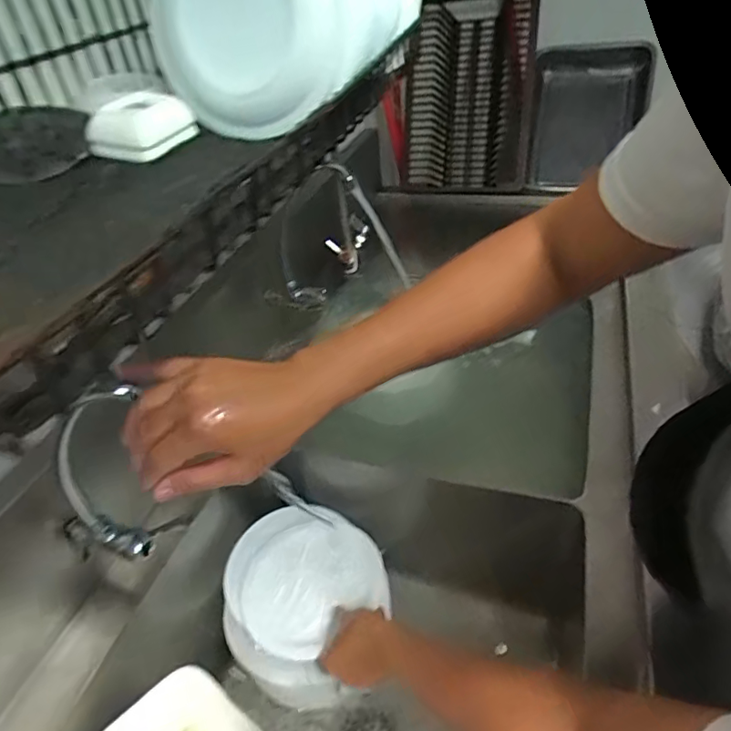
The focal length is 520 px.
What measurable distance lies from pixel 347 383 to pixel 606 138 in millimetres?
1174

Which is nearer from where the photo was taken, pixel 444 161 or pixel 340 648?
pixel 340 648

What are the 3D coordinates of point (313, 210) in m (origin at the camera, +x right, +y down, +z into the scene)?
(-0.093, -0.275, 0.921)

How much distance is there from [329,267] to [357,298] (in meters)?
0.086

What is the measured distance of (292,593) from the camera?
69.4 centimetres

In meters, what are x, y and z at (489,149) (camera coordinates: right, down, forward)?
(0.314, -0.550, 1.320)

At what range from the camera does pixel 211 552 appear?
2.407 ft

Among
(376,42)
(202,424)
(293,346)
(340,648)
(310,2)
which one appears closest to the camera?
(202,424)

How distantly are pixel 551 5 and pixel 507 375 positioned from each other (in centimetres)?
85.7

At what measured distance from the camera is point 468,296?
426 millimetres

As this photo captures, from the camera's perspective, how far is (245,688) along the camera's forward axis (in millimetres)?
765

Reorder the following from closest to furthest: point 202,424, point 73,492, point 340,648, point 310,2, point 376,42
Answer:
point 202,424 → point 310,2 → point 376,42 → point 73,492 → point 340,648

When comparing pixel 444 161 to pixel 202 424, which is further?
pixel 444 161

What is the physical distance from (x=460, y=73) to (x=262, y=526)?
1136 millimetres

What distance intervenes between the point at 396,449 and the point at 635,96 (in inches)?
41.08

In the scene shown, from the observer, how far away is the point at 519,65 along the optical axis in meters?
1.171

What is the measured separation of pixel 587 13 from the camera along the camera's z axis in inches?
44.96

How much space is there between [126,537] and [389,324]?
367 mm

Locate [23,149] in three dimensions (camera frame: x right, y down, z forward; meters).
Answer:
(-0.281, -0.177, 0.426)

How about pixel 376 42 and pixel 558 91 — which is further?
pixel 558 91

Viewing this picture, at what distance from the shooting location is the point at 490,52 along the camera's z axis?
1.261 m

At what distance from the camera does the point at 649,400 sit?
702 millimetres

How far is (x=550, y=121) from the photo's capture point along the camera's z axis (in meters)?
1.226
